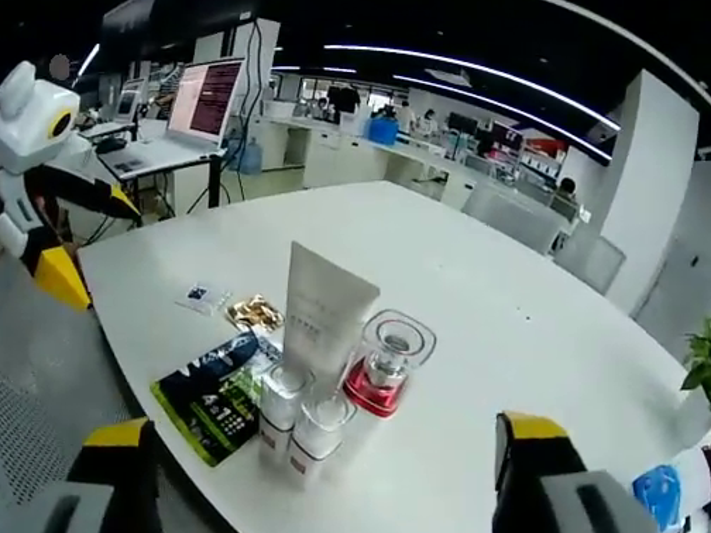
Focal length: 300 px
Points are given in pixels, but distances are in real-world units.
Say how far pixel 220,131 is from pixel 227,334. Roughly is fine.
Answer:
49 cm
Distance of pixel 454,430 from the lens? Roughly is fine.
Answer:
28 cm
Pixel 220,131: more than 100 cm from the lens or not?
Answer:
No
How much further from the camera does pixel 227,334 appear to be than pixel 205,426? Roughly is fine.
Answer:
11 cm
What's the distance from my viewpoint to pixel 247,341? Roughly is fine.
Answer:
33 cm
